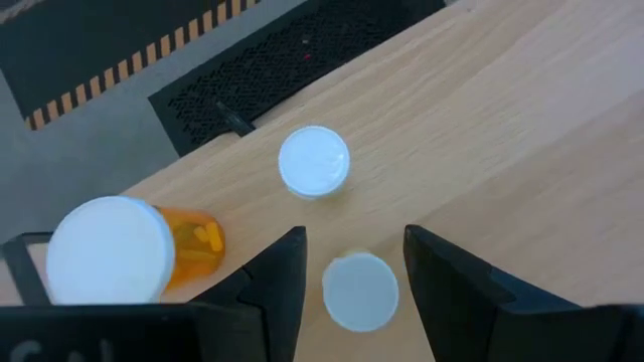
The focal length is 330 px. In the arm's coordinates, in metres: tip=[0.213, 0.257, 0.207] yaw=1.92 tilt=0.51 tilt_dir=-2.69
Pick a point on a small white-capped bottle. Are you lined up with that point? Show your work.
Small white-capped bottle: at (314, 160)
Where the gripper would land: (351, 239)
Offset right in the picture ≈ -0.015 m
Offset up in the picture ≈ 0.030 m
Picture right, in the arm's axes = (cos(yaw), sin(yaw)) = (cos(1.92), sin(1.92)) = (-0.342, 0.940)
Picture up, in the arm's axes = (-sin(yaw), cos(yaw)) = (-0.940, -0.342)
Move = offset right × picture right + offset up × picture up = -0.015 × (-0.342, 0.940) + 0.030 × (-0.940, -0.342) = (-0.023, -0.024) m
Goal = tip + move = (0.213, 0.257) + (-0.023, -0.024) = (0.190, 0.233) m
Length of the move = √((-0.023)² + (-0.024)²) = 0.033 m
Lined up (within 0.02 m)? 0.033 ≥ 0.02, so no
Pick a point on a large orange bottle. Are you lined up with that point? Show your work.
Large orange bottle: at (132, 249)
Where the gripper would land: (351, 239)
Offset right in the picture ≈ -0.080 m
Offset up in the picture ≈ -0.003 m
Picture right, in the arm's axes = (cos(yaw), sin(yaw)) = (cos(1.92), sin(1.92)) = (-0.342, 0.940)
Picture up, in the arm's axes = (-sin(yaw), cos(yaw)) = (-0.940, -0.342)
Move = offset right × picture right + offset up × picture up = -0.080 × (-0.342, 0.940) + (-0.003) × (-0.940, -0.342) = (0.030, -0.074) m
Goal = tip + move = (0.213, 0.257) + (0.030, -0.074) = (0.243, 0.183) m
Length of the move = √(0.030² + (-0.074)²) = 0.080 m
Lined up (within 0.02 m)? 0.080 ≥ 0.02, so no
